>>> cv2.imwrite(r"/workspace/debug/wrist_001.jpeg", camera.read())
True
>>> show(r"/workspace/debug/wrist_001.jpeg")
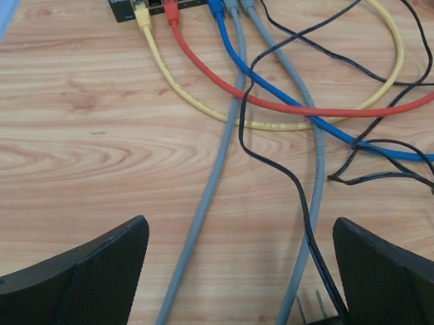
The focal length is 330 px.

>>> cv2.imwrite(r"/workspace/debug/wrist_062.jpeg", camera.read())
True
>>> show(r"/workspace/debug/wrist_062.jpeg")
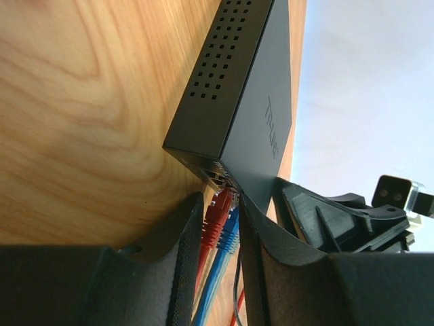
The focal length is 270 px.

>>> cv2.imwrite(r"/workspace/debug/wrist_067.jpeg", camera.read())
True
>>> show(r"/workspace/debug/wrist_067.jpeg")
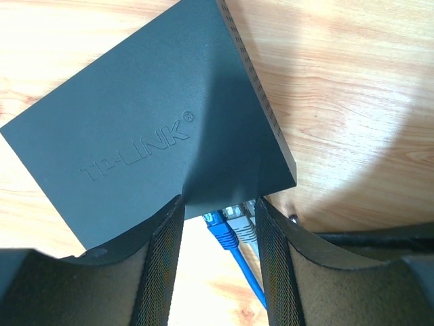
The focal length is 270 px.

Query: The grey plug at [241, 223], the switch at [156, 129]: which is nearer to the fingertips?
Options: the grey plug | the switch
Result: the grey plug
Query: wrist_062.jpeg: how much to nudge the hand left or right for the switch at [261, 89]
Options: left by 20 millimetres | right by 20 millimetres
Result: right by 20 millimetres
